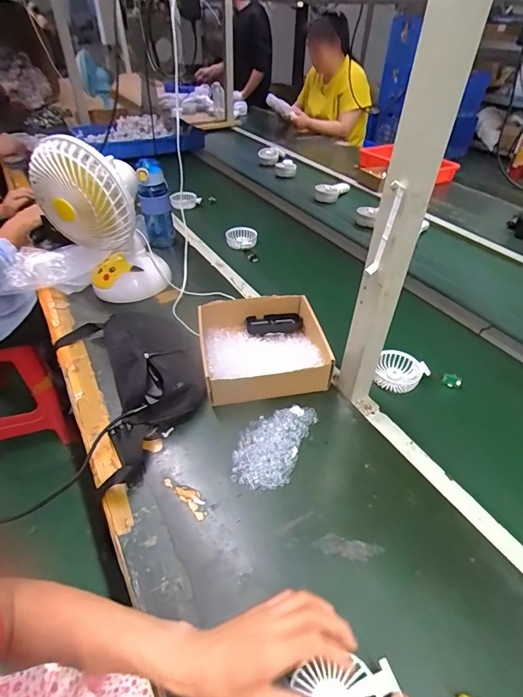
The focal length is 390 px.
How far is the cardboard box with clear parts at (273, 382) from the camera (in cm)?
70.9
